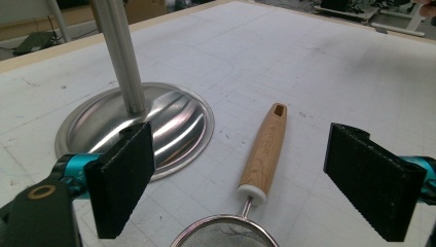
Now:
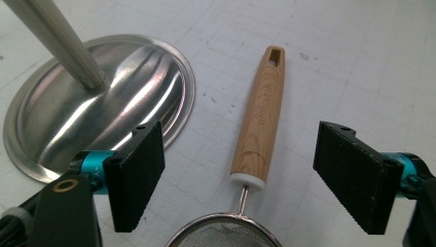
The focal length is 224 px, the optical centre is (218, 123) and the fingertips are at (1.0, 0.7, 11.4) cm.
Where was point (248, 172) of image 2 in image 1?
[253, 184]
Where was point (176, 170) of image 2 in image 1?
[191, 183]
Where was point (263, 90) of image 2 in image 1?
[269, 130]
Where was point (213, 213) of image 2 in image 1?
[219, 214]
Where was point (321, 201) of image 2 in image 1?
[313, 222]
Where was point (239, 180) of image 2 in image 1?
[245, 190]
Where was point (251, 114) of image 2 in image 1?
[258, 145]
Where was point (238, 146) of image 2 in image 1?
[245, 168]
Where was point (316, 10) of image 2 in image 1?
[312, 84]
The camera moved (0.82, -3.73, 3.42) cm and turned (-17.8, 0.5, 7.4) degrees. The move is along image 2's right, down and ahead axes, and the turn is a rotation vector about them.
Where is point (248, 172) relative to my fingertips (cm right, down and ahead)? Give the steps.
Same point in image 1: (253, 184)
Lens distortion: small
Corrected for the turn = (253, 184) rotated by (17.8, -0.5, -7.4) degrees = (253, 108)
Parallax in y = 108 - 172 = -64 px
Pixels from centre = 108 - 123 = -15 px
Depth = (focal length · move down - pixels from centre · move ahead) / parallax = (224 · (-3.73) - (-15) · 3.42) / (-64) = (-835.52 - (-51.3)) / (-64) = -784.22 / (-64) = 12.3 cm
Right of the camera = (x - centre x) · depth / focal length = (248 - 218) · 12.3 / 224 = 1.6 cm
Down from the camera = (y - centre y) · depth / focal length = (172 - 123) · 12.3 / 224 = 2.7 cm
From the fingertips = (right, down, depth) - fingertips = (1.6, 2.7, 12.3) - (1.0, 0.7, 11.4) = (0.6, 2.0, 0.9) cm
Is that point where the fingertips would close? no
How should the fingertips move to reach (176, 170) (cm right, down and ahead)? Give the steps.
Same point in image 1: (191, 183)
Lens distortion: small
Corrected for the turn = (191, 183) rotated by (17.8, -0.5, -7.4) degrees = (193, 115)
Parallax in y = 115 - 170 = -55 px
Pixels from centre = 115 - 123 = -8 px
Depth = (focal length · move down - pixels from centre · move ahead) / parallax = (224 · (-3.73) - (-8) · 3.42) / (-55) = (-835.52 - (-27.36)) / (-55) = -808.16 / (-55) = 14.7 cm
Right of the camera = (x - centre x) · depth / focal length = (176 - 218) · 14.7 / 224 = -2.8 cm
Down from the camera = (y - centre y) · depth / focal length = (170 - 123) · 14.7 / 224 = 3.1 cm
From the fingertips = (right, down, depth) - fingertips = (-2.8, 3.1, 14.7) - (1.0, 0.7, 11.4) = (-3.8, 2.4, 3.3) cm
Is that point where the fingertips would close? no
